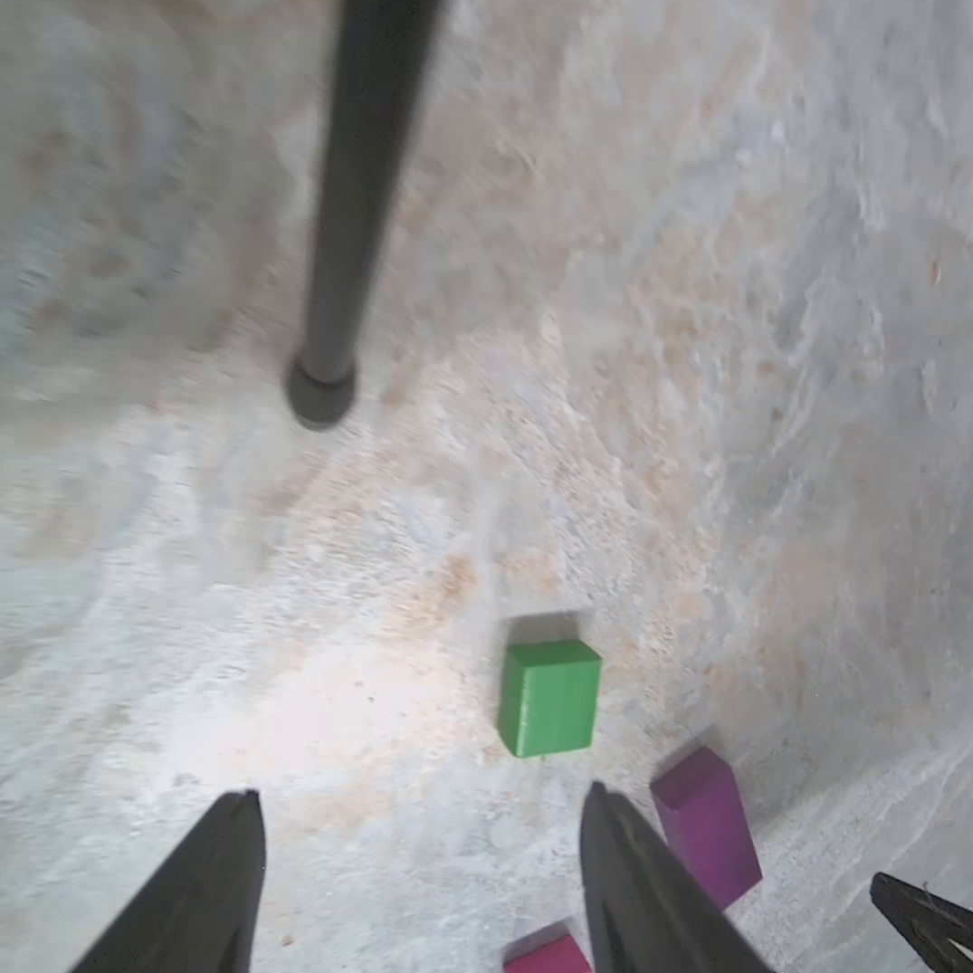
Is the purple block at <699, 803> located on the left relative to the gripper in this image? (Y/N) N
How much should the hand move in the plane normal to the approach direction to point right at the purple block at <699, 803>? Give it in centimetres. In gripper coordinates, pointing the fingers straight at the purple block at <699, 803> calls for a shift of 10.4cm right and 12.1cm down.
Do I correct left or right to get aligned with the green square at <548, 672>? Going by the photo, right.
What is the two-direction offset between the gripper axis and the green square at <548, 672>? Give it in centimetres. It's 3.8cm right and 5.0cm down in the gripper's frame.
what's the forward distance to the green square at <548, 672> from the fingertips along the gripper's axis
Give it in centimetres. Around 7.9cm to go.
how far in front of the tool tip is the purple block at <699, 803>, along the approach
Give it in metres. Roughly 0.089m ahead of the tips.
